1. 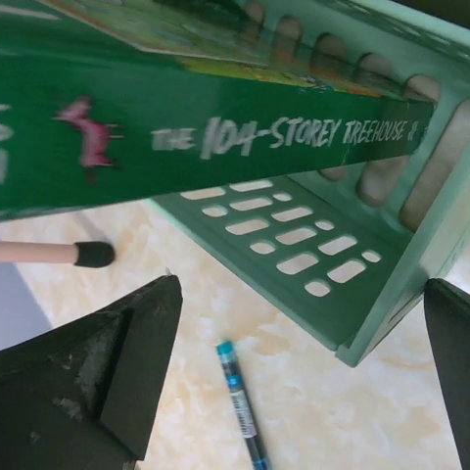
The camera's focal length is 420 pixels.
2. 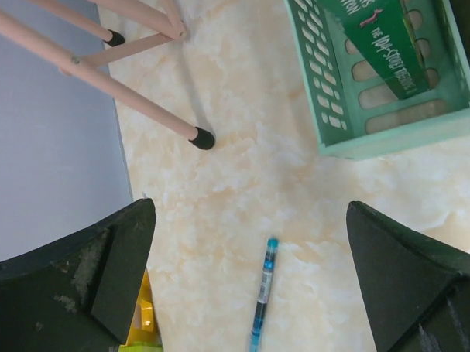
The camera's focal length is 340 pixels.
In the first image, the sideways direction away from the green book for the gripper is right.
